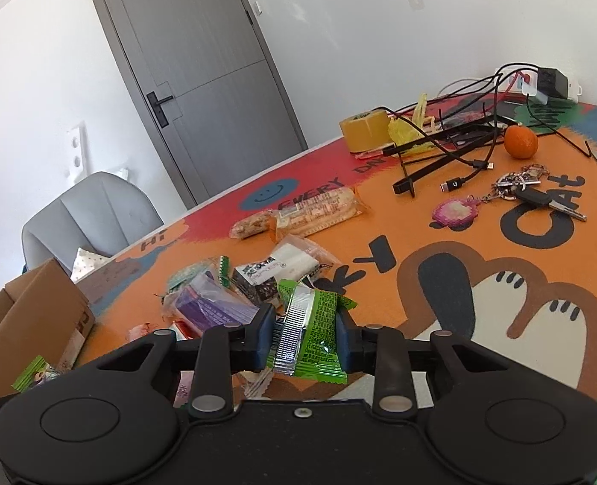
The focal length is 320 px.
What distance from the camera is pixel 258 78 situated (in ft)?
5.73

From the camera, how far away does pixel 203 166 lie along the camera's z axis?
72.20 inches

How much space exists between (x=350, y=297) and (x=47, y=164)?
205.8 cm

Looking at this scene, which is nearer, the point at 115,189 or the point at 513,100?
the point at 513,100

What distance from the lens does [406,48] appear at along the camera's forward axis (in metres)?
0.74

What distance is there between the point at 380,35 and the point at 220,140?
48.89 inches

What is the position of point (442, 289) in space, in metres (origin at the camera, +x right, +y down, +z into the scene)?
(0.095, 0.031, 0.196)

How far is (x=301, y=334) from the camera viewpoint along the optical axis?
12.3cm

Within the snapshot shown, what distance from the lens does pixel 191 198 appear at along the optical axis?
187.6 cm

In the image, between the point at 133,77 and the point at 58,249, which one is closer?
the point at 58,249

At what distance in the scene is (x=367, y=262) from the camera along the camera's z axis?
25.1cm

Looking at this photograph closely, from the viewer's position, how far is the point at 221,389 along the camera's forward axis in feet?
0.21

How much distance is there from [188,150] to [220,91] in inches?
16.04

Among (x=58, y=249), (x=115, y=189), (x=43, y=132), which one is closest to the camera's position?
(x=58, y=249)

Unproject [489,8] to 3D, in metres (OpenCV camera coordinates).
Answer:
(0.392, -0.479, 0.433)

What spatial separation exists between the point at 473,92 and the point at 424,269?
50.8cm

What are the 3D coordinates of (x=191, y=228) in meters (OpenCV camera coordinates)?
(-0.166, -0.022, 0.477)

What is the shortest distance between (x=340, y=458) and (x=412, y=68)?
961 millimetres

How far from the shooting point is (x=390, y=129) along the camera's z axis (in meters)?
0.40

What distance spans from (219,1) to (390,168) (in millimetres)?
1828

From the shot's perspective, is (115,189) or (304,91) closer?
(115,189)

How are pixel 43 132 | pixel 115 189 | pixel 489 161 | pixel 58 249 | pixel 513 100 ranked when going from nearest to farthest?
pixel 489 161
pixel 513 100
pixel 58 249
pixel 115 189
pixel 43 132

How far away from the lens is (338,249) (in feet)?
0.93
